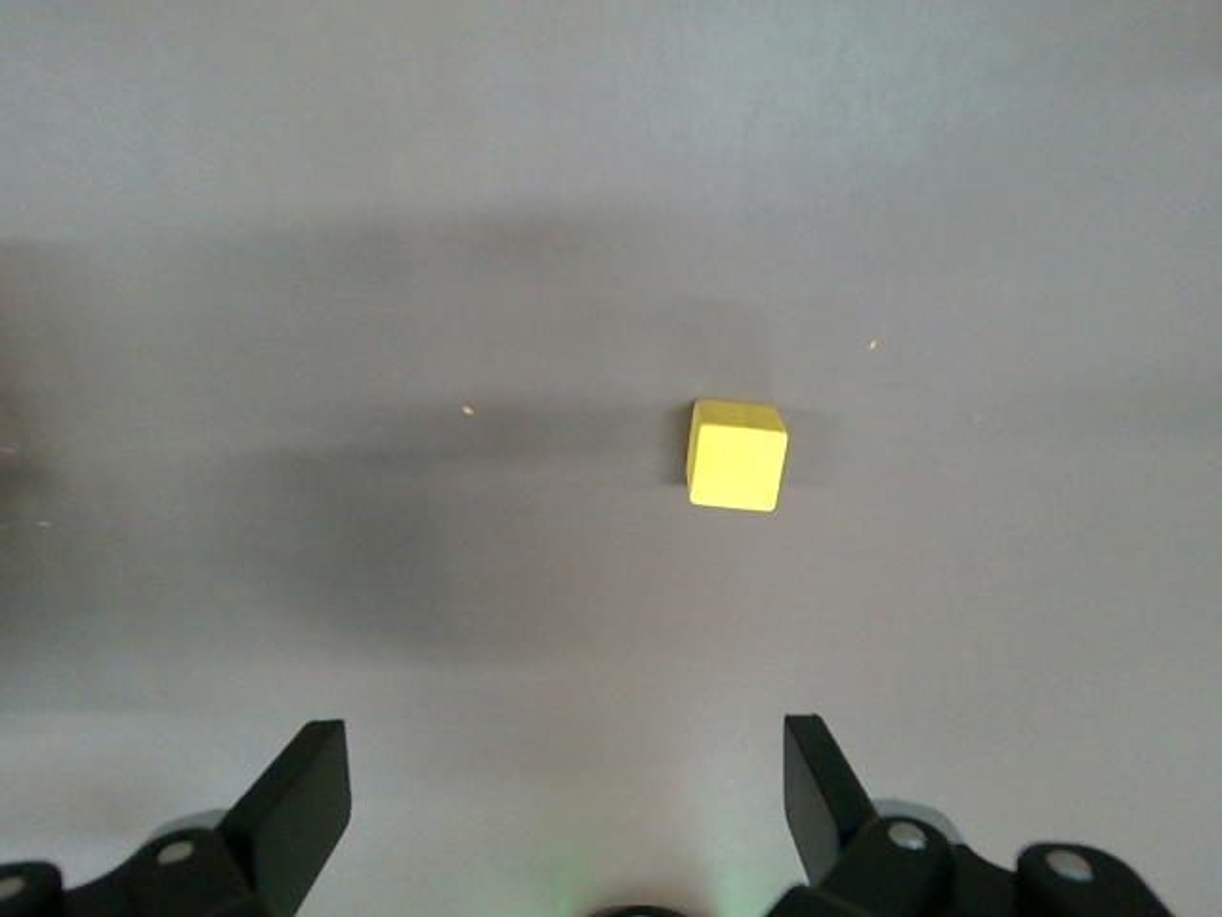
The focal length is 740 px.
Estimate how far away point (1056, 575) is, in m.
0.49
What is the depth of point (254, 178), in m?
0.42
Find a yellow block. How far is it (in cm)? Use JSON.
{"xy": [736, 447], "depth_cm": 41.8}
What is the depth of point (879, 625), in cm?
51.4
